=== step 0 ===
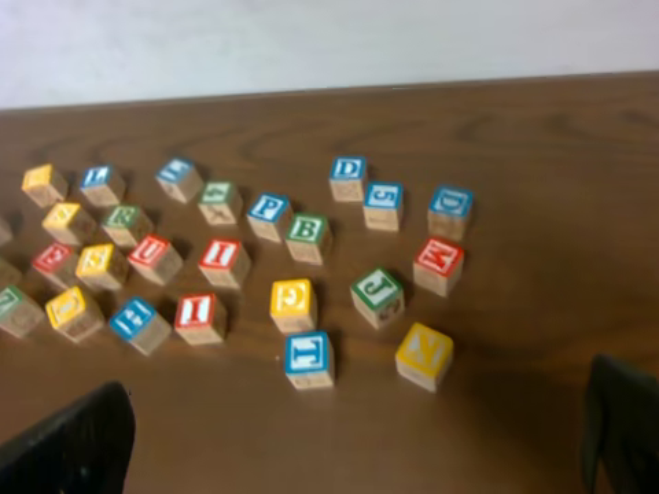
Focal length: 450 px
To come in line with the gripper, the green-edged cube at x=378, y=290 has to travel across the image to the left.
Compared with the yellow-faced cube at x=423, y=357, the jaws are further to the left in the image.
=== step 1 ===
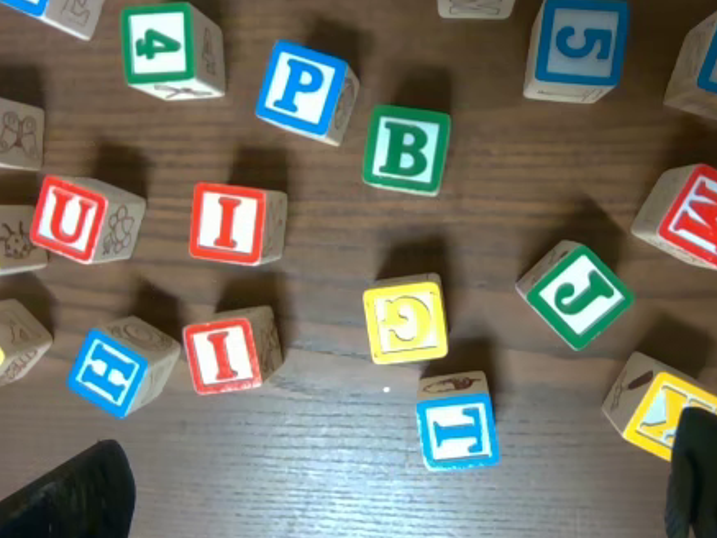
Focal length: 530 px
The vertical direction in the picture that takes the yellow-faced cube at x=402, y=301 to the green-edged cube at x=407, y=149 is up.
